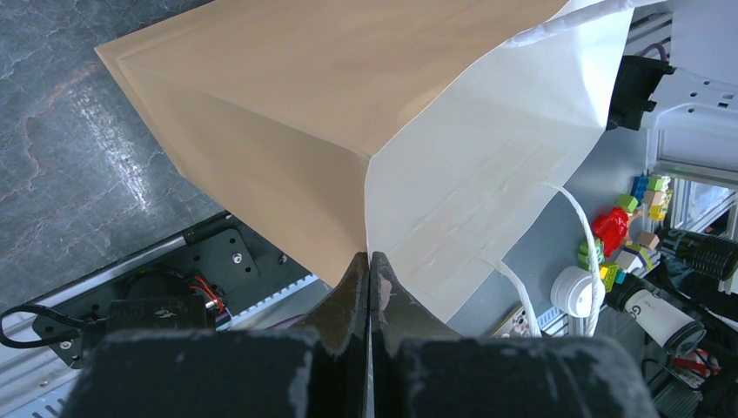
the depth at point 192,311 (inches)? 11.6 inches
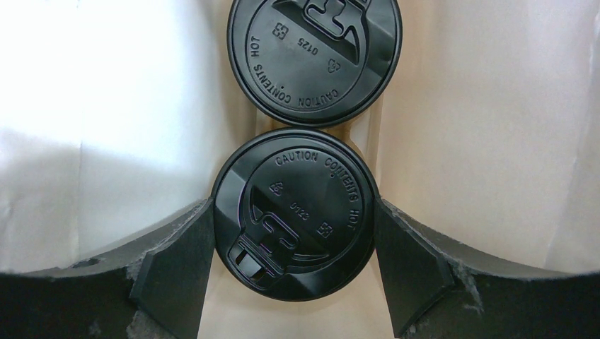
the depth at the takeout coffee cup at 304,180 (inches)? 5.2 inches
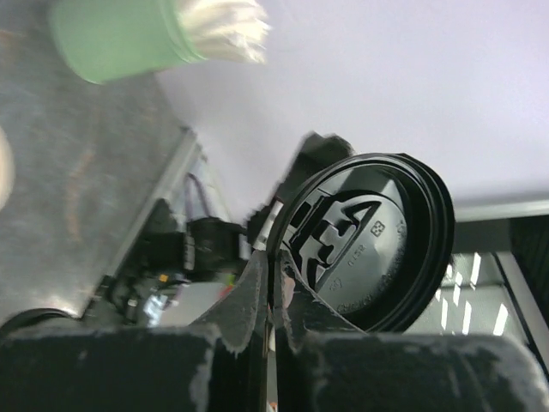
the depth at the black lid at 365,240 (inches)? 6.6 inches
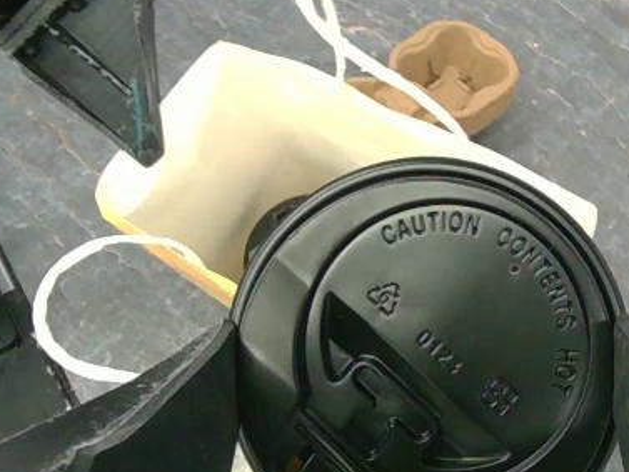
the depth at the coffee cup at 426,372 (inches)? 5.6 inches
